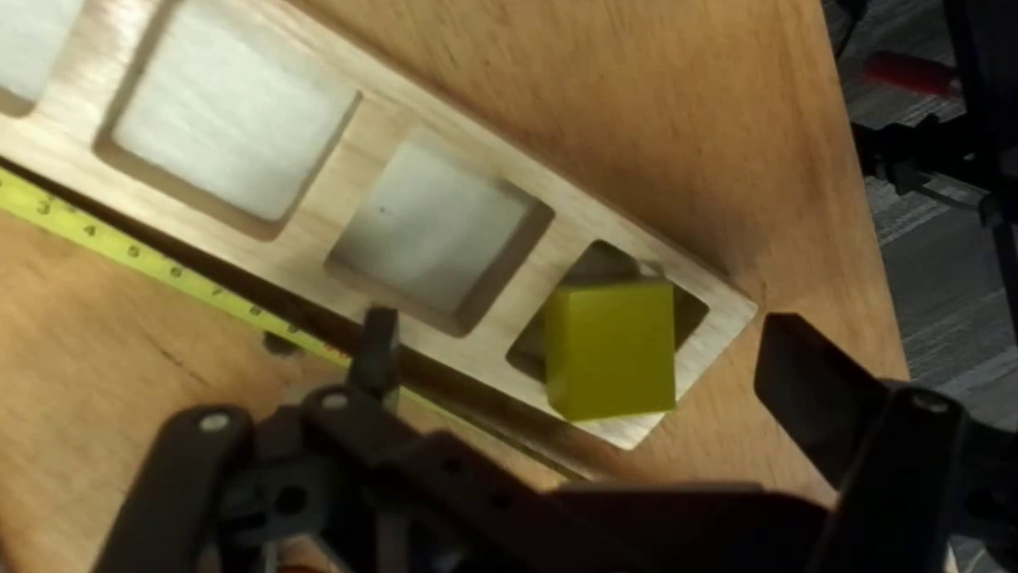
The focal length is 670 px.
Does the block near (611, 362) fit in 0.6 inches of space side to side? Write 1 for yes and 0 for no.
0

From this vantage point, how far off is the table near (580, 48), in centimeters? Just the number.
15.1

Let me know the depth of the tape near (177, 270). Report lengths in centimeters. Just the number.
15.4

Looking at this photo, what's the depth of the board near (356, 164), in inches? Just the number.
5.5

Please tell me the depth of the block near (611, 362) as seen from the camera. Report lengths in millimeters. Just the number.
158

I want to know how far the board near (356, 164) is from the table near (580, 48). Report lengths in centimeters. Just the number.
5.7

